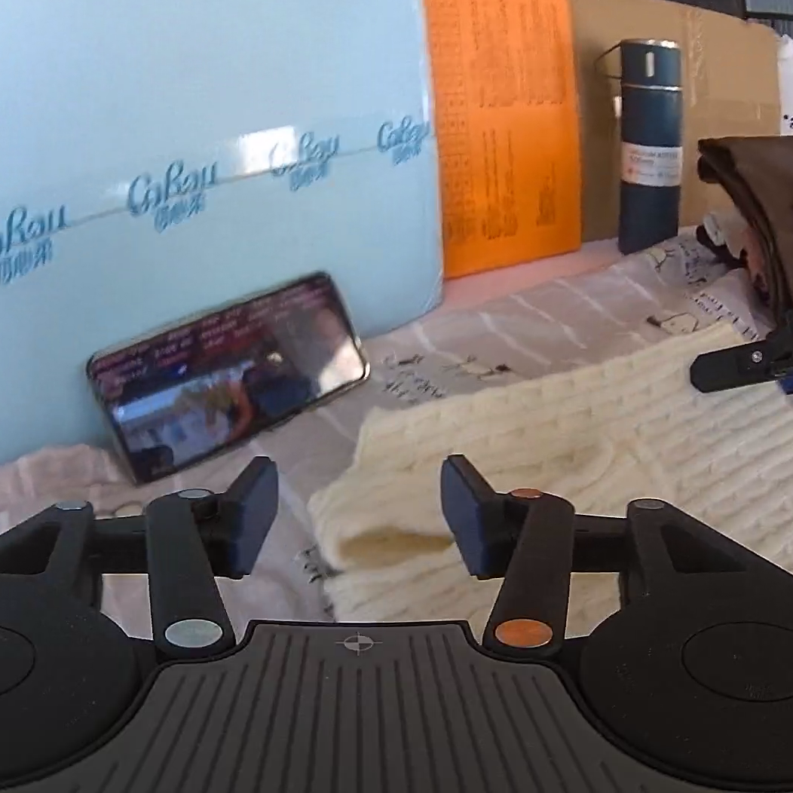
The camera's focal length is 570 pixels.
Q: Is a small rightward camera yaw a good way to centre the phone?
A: no
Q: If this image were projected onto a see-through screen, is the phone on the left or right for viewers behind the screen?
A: right
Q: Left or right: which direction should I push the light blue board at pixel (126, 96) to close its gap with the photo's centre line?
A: right
